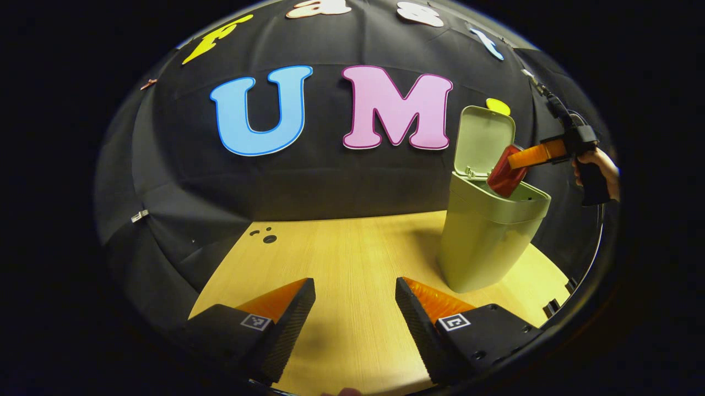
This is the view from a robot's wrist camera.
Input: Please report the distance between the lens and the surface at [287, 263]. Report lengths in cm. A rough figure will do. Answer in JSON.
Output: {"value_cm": 45}
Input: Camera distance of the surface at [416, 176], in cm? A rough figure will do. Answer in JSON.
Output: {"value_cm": 57}
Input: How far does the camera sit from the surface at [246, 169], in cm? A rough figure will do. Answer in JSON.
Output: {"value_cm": 48}
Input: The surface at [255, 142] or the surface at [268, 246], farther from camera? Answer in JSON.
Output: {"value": "surface at [268, 246]"}
